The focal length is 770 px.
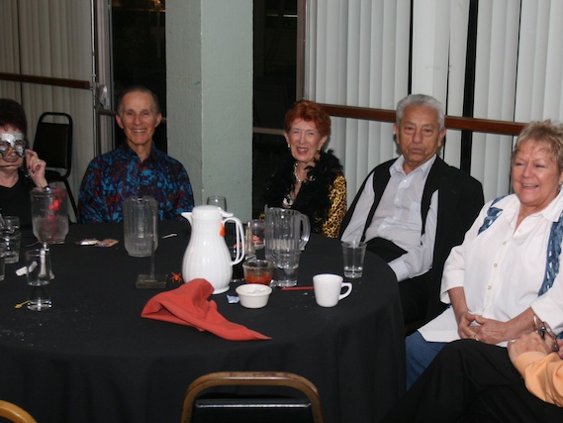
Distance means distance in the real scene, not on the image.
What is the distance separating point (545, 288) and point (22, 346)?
173 centimetres

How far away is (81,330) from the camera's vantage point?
2.11m

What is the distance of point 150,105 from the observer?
12.5 feet

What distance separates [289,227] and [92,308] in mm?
701

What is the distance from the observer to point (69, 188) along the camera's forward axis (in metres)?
6.98

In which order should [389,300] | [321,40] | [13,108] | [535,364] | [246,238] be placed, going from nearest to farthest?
1. [535,364]
2. [389,300]
3. [246,238]
4. [13,108]
5. [321,40]

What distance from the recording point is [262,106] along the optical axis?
5700 mm

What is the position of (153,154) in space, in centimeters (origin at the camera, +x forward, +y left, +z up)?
(384, 62, 28)

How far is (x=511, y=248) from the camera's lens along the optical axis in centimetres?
277

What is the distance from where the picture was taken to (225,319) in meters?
2.17

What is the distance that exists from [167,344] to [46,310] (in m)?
0.46

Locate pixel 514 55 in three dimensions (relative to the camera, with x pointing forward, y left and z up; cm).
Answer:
(394, -120, 80)

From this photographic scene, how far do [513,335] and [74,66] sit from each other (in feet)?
16.7

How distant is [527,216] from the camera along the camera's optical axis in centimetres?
278

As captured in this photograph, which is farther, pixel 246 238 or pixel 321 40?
pixel 321 40

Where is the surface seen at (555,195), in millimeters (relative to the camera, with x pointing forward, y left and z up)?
(2741, -992, 58)

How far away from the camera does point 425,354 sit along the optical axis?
283 centimetres

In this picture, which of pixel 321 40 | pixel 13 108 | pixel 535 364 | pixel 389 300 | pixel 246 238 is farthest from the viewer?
pixel 321 40

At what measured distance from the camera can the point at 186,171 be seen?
4103 mm

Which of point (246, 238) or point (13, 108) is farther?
point (13, 108)

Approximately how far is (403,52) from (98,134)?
3.15m

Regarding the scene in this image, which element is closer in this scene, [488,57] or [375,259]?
[375,259]

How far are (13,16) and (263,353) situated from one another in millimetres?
6200
